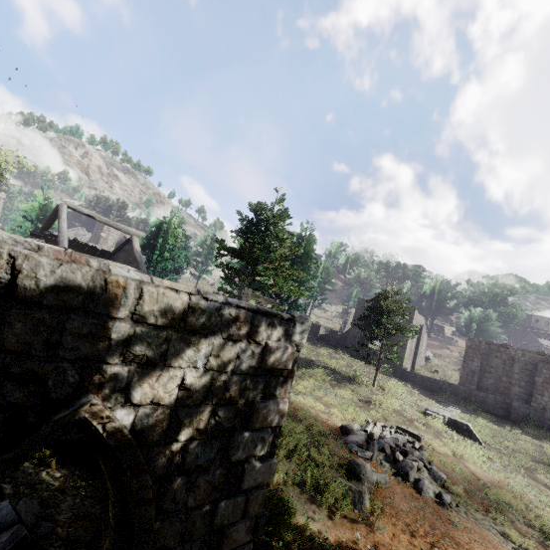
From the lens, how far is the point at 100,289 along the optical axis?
9.47 feet

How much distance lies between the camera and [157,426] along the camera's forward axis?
3398 mm

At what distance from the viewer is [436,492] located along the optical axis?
10.9m

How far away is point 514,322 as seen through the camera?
199 feet

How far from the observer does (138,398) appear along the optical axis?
3223 mm

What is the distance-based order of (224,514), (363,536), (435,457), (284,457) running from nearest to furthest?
1. (224,514)
2. (363,536)
3. (284,457)
4. (435,457)

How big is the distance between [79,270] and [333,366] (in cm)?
2491

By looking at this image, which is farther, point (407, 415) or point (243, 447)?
point (407, 415)

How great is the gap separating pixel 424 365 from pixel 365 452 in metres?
31.7

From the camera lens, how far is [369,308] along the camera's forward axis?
75.1 ft

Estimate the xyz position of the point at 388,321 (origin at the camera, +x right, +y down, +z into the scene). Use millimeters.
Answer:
(8311, 3489, 23188)

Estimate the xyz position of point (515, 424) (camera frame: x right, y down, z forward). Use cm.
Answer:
(1855, 1156, 2413)

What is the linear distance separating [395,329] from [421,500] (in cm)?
1396

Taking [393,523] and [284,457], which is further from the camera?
[284,457]

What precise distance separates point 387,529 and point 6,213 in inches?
3491

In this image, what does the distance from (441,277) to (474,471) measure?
60.3 meters

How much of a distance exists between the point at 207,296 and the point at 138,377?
43.5 inches

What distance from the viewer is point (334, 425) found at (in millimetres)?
13902

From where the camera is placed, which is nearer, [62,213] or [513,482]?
[513,482]

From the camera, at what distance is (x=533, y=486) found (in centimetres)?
1464

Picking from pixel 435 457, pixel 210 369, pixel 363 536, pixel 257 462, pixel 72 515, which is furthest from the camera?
pixel 435 457

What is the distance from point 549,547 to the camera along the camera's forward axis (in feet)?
33.2

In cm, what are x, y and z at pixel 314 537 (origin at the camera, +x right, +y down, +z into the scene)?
(90, 598, 707)
